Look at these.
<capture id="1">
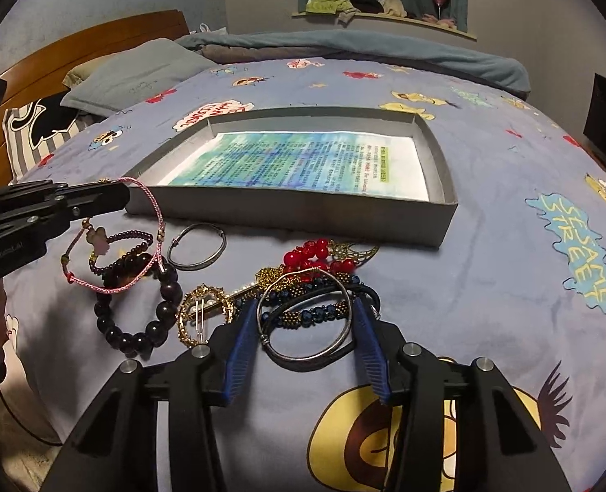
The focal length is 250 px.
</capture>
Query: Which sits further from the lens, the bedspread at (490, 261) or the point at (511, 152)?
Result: point at (511, 152)
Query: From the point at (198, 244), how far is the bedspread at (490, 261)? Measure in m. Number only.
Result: 0.214
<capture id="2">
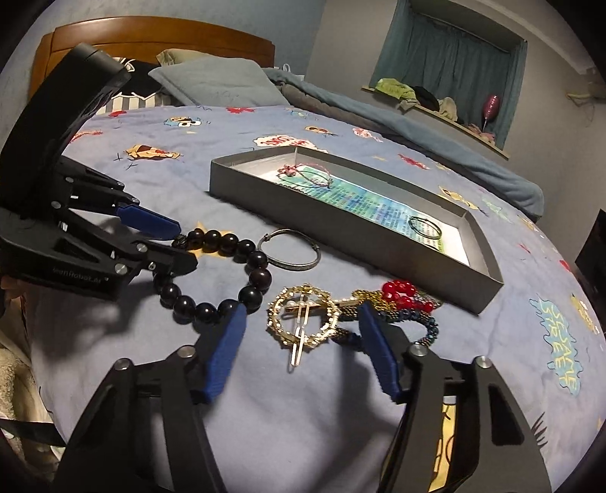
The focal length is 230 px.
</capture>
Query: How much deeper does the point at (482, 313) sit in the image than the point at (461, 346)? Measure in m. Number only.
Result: 0.030
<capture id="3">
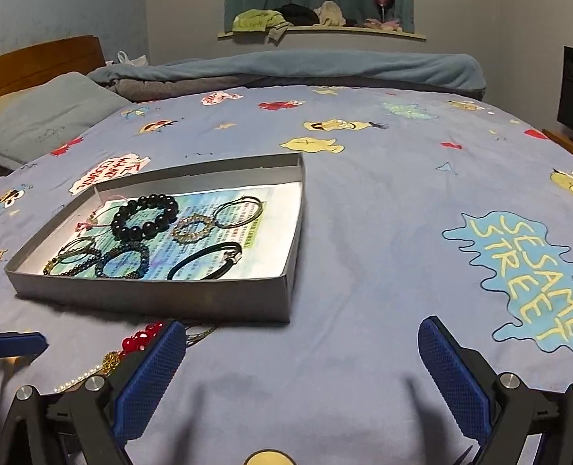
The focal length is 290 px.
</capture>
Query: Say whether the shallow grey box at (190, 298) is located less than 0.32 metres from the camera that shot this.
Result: Yes
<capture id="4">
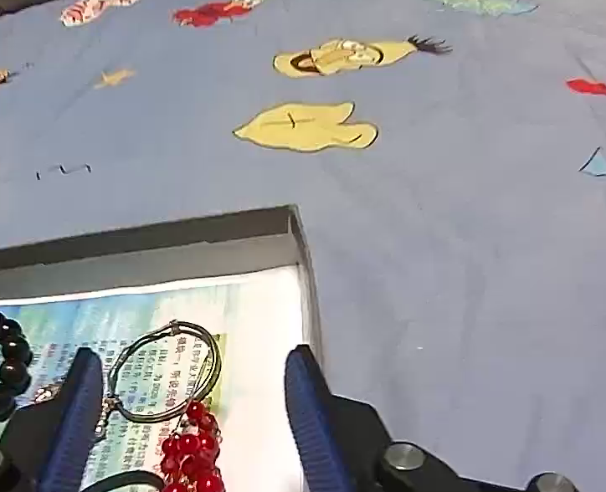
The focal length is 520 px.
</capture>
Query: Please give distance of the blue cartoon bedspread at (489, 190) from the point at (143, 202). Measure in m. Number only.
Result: 0.204
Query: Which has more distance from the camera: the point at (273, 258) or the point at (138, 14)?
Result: point at (138, 14)
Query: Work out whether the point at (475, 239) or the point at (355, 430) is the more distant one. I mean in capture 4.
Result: point at (475, 239)
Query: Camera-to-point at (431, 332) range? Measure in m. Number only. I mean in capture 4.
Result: 0.204
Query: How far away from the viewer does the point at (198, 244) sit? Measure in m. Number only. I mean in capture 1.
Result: 0.177
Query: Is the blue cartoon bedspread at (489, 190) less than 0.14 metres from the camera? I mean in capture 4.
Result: No
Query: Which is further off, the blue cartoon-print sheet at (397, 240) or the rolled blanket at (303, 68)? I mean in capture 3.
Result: rolled blanket
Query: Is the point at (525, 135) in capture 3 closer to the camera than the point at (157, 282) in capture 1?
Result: No
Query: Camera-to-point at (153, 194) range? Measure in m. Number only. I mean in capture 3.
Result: 0.317
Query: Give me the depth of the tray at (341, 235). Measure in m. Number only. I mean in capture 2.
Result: 0.181
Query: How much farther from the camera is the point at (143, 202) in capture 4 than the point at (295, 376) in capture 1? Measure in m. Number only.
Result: 0.194
